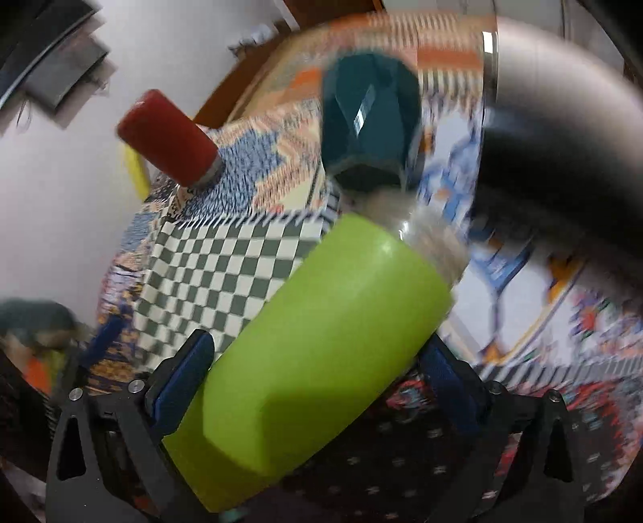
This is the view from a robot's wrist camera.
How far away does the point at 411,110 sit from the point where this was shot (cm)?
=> 11.2 centimeters
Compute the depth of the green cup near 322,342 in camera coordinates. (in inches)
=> 3.2 inches
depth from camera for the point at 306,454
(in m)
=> 0.083 meters
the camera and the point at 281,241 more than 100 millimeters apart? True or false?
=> true
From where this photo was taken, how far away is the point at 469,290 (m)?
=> 0.107 meters
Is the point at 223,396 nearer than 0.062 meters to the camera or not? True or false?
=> false
